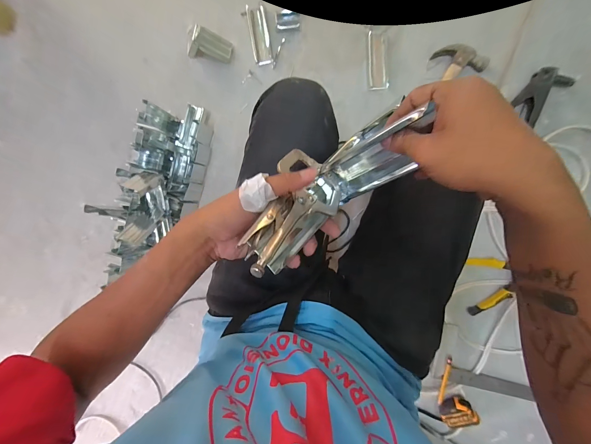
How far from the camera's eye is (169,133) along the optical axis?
72.5 centimetres

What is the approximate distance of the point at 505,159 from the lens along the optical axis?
175 millimetres

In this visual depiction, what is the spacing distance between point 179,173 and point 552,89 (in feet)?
3.013

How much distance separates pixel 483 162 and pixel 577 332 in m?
0.145

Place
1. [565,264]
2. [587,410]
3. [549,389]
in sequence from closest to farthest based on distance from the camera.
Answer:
1. [565,264]
2. [587,410]
3. [549,389]

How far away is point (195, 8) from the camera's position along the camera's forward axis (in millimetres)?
745

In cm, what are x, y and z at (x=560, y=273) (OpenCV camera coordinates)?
(18.4, 3.5, 18.3)

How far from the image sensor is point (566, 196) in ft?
0.540

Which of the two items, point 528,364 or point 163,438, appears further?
point 528,364

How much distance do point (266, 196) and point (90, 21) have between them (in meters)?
0.964

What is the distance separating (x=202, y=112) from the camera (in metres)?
0.697

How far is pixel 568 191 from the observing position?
0.165 metres

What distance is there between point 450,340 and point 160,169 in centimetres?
88.1

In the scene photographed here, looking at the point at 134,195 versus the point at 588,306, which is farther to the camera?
the point at 134,195

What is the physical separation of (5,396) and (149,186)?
0.547 meters

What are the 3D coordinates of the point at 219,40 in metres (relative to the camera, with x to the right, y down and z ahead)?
(-0.194, -0.458, 0.668)

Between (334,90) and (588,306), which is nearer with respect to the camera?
(588,306)

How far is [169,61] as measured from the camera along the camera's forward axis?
766 millimetres

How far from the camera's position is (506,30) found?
605 millimetres

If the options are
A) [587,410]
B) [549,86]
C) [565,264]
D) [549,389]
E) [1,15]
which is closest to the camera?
[565,264]

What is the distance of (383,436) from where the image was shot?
22.9 cm

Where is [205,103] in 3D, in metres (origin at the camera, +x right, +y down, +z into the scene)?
(-0.255, -0.336, 0.751)

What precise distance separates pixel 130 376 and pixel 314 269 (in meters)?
0.470
